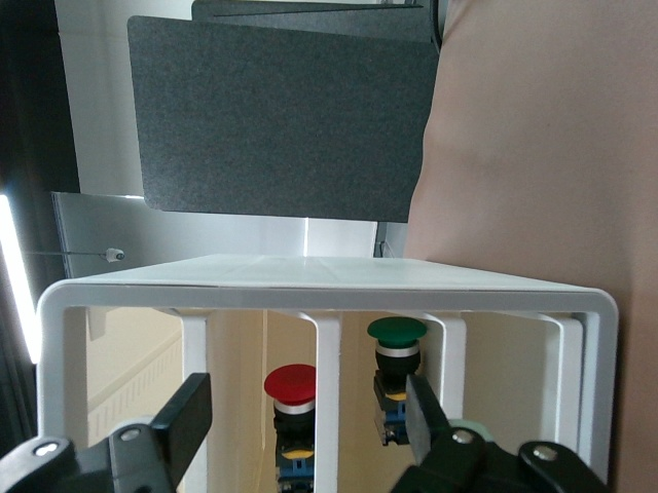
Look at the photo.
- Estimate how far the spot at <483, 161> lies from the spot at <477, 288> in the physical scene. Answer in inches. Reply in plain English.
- The direct distance between the spot at <477, 288> and the spot at <483, 161> works out to 8.9 inches.
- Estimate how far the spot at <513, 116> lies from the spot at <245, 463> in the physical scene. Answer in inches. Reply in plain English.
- The direct distance between the spot at <245, 463> and the spot at <513, 116> works out to 14.3 inches.
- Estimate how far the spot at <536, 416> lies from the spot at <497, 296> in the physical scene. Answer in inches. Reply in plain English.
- The direct distance between the spot at <497, 296> and the spot at <536, 416> works out to 3.8 inches.
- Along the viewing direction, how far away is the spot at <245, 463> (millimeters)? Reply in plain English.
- The spot at <245, 463> lies at roughly 318 millimeters from the camera.
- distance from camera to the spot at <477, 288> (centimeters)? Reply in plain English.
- The range from the camera to the spot at <477, 288> is 20.2 centimeters.
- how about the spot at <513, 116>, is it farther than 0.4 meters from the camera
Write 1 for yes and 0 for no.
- 0
